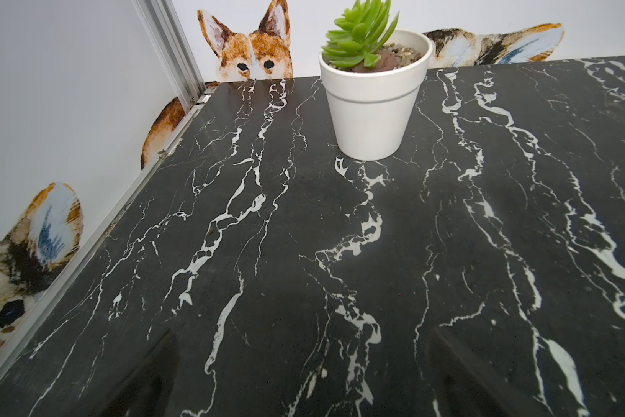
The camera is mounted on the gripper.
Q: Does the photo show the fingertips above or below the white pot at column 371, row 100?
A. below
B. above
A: A
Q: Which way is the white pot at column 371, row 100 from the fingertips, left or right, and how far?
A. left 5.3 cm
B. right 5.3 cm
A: B
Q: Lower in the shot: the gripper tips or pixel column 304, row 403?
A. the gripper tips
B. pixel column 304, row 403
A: B
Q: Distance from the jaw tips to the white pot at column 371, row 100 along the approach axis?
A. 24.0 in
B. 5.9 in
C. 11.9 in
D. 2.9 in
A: B
